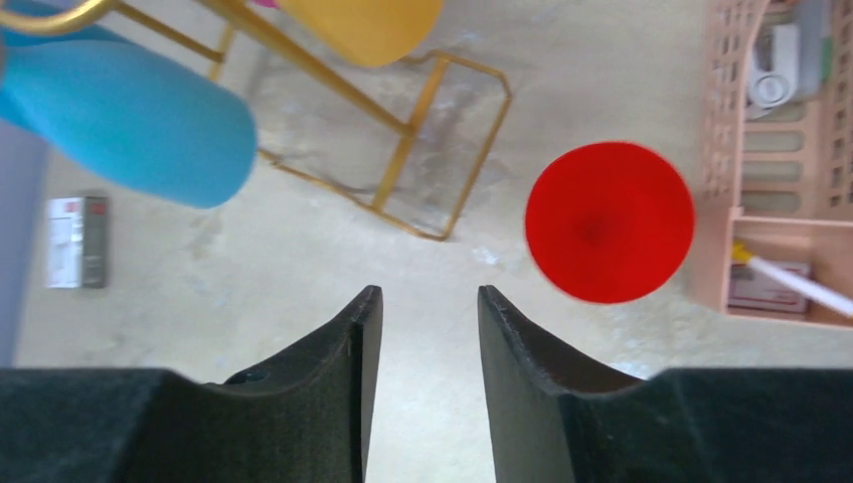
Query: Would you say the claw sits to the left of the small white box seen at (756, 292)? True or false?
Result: true
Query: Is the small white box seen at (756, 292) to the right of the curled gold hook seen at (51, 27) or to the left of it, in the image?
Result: right
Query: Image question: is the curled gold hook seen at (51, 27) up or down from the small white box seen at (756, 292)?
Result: up
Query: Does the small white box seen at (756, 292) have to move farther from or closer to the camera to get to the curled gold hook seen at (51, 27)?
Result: closer
